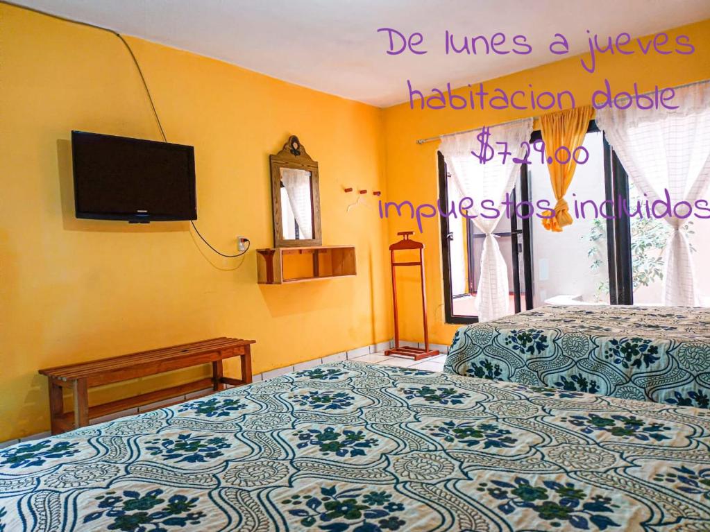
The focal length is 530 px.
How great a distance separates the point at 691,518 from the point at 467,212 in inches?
168

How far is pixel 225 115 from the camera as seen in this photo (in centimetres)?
409

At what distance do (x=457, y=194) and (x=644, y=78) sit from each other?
1.81 m

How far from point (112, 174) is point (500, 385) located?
265 centimetres

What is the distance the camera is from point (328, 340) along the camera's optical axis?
490 cm

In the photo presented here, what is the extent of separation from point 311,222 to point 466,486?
3809mm

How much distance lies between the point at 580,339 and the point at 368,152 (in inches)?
134

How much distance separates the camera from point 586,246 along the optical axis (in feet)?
14.7

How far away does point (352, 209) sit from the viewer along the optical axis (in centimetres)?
520

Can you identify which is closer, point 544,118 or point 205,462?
point 205,462

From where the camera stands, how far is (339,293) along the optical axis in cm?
504

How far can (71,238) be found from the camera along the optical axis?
323cm

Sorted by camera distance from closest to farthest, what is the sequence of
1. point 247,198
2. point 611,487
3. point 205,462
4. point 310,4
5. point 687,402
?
point 611,487 < point 205,462 < point 687,402 < point 310,4 < point 247,198

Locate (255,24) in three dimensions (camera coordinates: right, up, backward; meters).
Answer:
(-0.64, 1.55, -3.42)

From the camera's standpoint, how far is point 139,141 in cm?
340

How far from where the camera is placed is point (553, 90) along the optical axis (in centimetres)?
441

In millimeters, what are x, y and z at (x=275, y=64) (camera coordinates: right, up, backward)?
(-617, 1574, -4161)

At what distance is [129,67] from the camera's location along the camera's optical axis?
3.52m

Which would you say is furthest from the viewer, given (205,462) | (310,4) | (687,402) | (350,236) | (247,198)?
(350,236)

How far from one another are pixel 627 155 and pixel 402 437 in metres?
3.57

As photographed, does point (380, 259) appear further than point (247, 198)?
Yes

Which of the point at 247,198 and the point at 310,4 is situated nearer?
the point at 310,4

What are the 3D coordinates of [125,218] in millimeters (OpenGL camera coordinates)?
(-1430, 298, -3323)
